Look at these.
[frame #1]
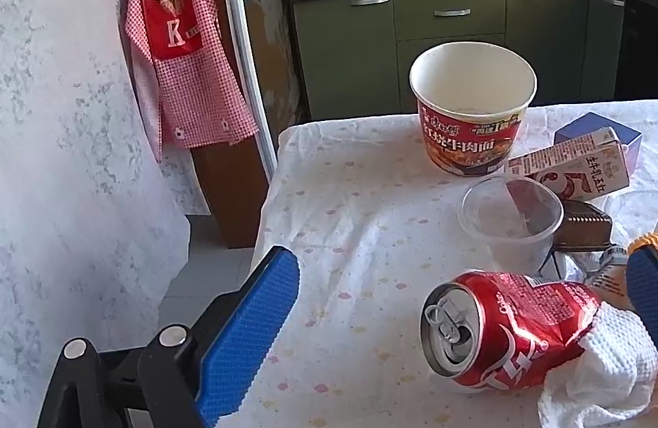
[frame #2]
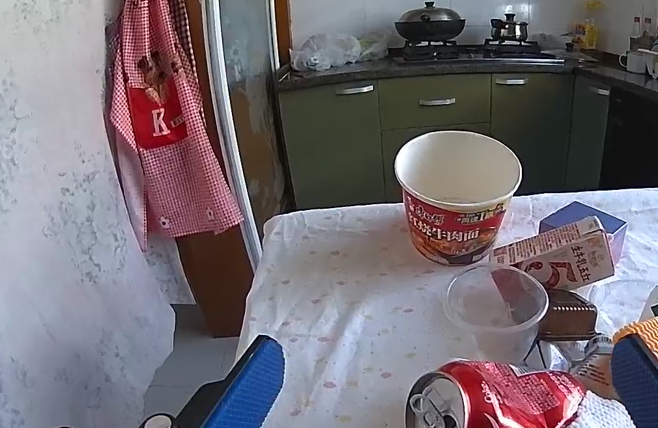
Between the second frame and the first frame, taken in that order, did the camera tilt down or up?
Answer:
down
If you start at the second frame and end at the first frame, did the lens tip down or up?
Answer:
down
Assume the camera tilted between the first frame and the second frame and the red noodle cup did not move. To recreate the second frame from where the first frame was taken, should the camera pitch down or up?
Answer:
up
